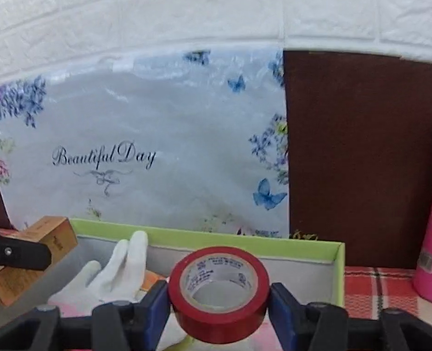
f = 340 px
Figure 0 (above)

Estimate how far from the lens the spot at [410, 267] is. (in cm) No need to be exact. 36 cm
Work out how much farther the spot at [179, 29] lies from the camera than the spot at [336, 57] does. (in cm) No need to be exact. 6 cm
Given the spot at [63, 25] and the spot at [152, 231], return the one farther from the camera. the spot at [63, 25]
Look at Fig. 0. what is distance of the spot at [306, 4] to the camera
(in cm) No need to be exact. 33 cm
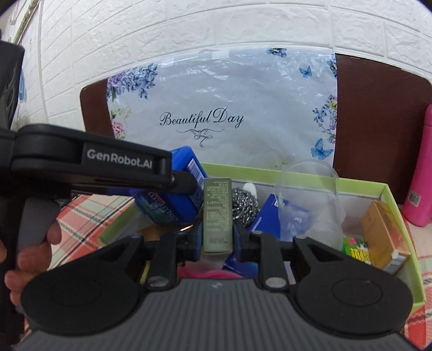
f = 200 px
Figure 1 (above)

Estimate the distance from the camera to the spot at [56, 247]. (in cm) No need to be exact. 25 cm
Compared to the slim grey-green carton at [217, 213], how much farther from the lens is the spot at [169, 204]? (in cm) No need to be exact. 4 cm
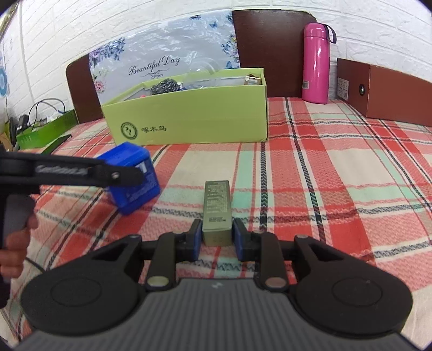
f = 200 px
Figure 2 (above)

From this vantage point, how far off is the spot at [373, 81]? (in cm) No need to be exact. 26 cm
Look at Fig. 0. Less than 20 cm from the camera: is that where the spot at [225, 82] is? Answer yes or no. no
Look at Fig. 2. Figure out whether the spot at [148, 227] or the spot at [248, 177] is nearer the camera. the spot at [148, 227]
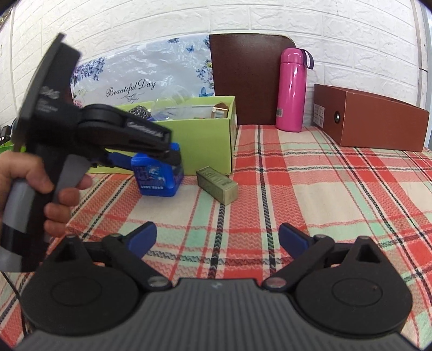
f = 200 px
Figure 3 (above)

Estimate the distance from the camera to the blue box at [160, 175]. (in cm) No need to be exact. 24 cm
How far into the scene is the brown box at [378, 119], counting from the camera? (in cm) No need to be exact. 29 cm
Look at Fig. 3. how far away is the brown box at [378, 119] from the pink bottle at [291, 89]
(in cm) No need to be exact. 20 cm
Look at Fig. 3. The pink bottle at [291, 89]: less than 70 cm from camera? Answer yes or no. yes
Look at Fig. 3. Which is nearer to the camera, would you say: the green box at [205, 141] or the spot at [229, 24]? the green box at [205, 141]
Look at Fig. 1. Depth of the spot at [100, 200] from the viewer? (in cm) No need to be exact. 37 cm
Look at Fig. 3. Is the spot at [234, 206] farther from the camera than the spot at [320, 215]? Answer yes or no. yes
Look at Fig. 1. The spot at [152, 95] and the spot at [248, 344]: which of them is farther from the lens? the spot at [152, 95]
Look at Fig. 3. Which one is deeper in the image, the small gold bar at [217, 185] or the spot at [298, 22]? the spot at [298, 22]
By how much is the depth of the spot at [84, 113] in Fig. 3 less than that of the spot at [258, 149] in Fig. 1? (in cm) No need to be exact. 22 cm
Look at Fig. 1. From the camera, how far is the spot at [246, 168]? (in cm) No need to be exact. 24 cm
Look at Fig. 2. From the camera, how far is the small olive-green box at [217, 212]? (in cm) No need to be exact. 14 cm
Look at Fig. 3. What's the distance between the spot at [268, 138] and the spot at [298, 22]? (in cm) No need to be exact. 34 cm
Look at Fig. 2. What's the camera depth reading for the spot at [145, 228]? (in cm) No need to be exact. 18 cm
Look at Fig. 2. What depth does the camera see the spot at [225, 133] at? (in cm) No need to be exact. 29 cm
